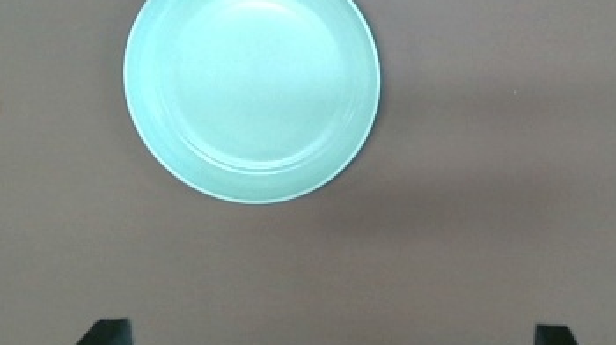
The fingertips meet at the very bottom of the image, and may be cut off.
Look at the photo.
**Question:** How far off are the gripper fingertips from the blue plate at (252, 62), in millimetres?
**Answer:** 402

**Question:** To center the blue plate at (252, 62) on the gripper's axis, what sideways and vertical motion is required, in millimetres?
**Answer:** left by 91; up by 38

